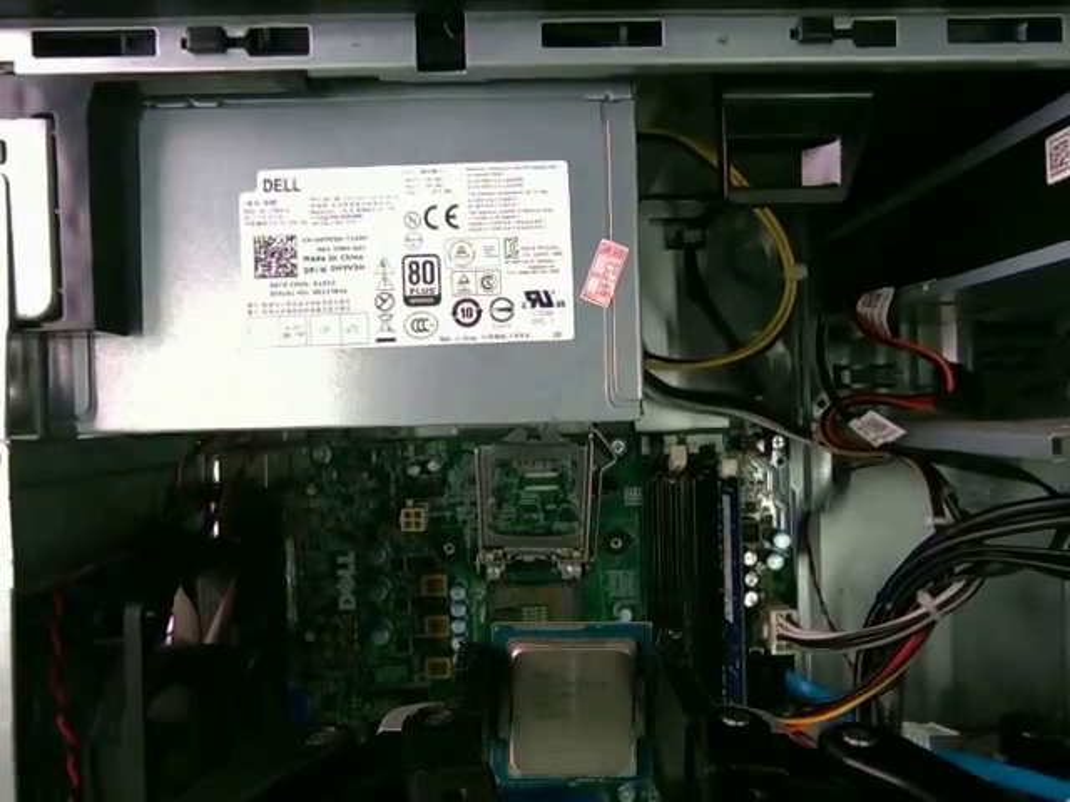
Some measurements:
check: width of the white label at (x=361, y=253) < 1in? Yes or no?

No

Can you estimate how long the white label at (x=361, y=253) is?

3.0in

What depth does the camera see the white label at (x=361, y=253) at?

6.1in

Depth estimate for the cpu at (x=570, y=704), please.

5.9in

